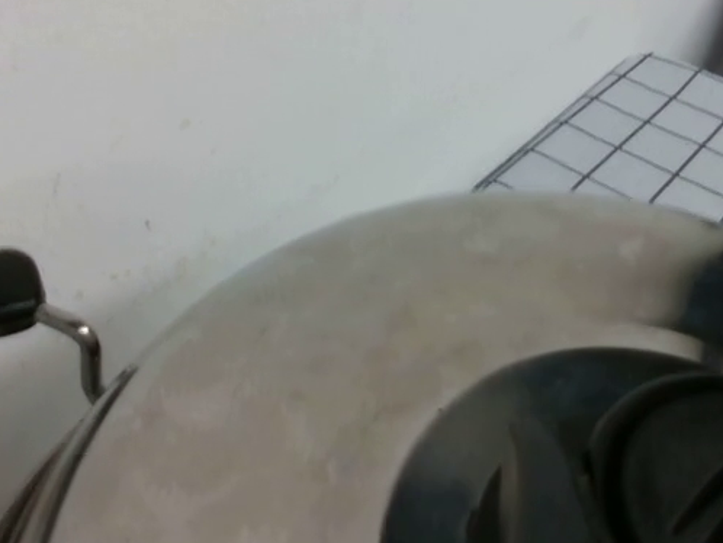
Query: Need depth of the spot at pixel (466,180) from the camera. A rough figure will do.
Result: The depth is 495mm.
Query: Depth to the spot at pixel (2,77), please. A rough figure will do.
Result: 213mm or so.
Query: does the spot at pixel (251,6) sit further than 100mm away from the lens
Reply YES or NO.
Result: YES
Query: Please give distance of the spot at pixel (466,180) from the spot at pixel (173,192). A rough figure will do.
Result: It comes to 245mm.
